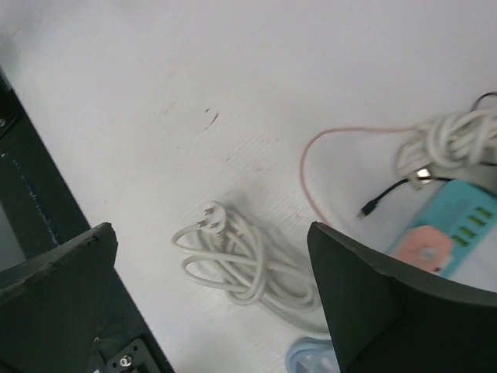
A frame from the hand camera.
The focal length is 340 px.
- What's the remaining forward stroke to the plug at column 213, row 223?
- 4.5 in
